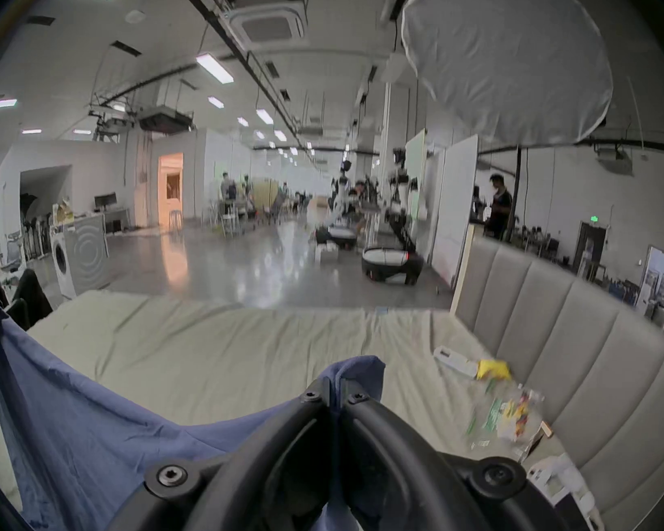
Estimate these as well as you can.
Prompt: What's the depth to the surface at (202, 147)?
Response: approx. 5536 mm

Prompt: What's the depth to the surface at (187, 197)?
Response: approx. 5866 mm

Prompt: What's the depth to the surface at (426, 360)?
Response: approx. 613 mm

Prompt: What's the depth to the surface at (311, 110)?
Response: approx. 6323 mm

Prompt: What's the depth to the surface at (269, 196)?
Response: approx. 6255 mm

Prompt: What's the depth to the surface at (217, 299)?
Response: approx. 1984 mm

